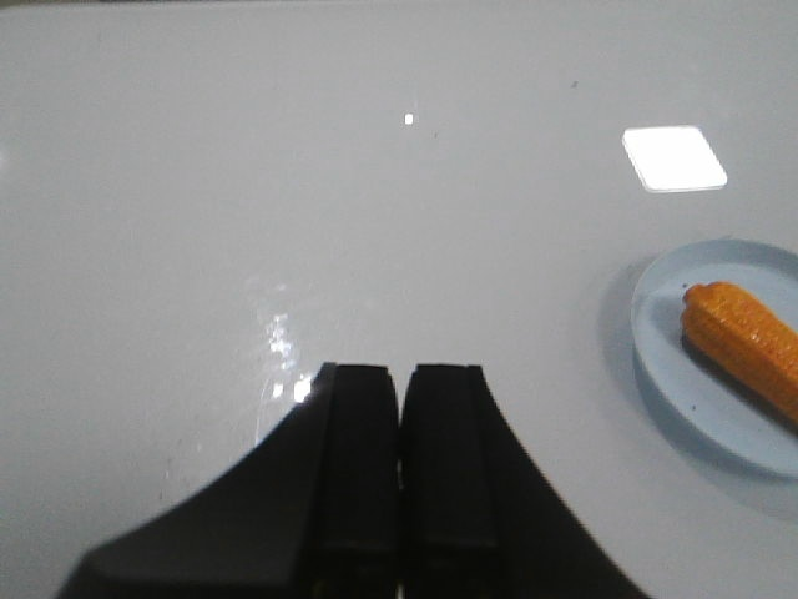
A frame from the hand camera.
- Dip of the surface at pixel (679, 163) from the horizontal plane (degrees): 0
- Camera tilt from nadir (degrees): 37
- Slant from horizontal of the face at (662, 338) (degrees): 1
